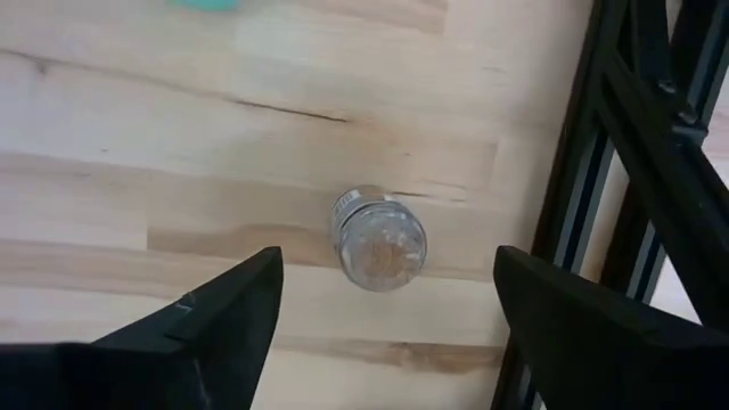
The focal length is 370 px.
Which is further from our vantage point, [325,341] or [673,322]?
[325,341]

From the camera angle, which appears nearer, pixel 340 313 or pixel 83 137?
pixel 83 137

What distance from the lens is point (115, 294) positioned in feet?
0.670

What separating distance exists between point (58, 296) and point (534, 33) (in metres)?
0.297

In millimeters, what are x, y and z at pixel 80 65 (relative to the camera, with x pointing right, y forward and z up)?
(-135, 176, 65)

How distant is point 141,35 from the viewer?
177mm

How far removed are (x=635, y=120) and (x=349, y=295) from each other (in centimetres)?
17.3

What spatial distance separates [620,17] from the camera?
18.7 centimetres

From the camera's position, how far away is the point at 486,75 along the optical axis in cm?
20.5

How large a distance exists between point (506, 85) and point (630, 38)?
0.199ft

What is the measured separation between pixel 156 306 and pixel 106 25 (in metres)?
0.148

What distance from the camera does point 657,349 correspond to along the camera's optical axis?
5.7 centimetres

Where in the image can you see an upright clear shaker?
(378,238)

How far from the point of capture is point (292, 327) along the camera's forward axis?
22.5cm

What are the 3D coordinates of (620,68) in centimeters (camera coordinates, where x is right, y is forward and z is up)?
(12.9, 18.4, 6.7)

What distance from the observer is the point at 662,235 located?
14.8 centimetres

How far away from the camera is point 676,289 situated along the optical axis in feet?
0.802
